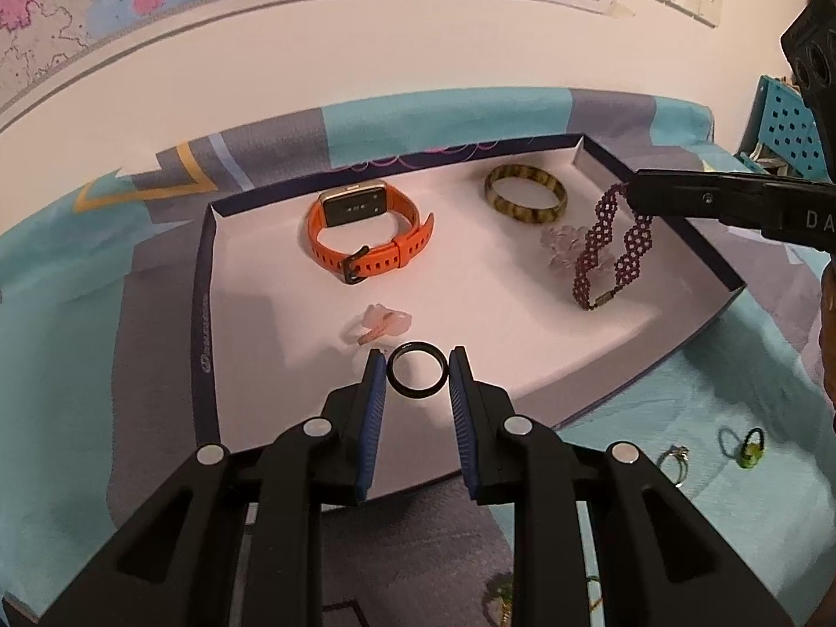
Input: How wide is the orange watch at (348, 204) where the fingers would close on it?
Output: 6.7 centimeters
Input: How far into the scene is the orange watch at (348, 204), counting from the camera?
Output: 21.2 centimeters
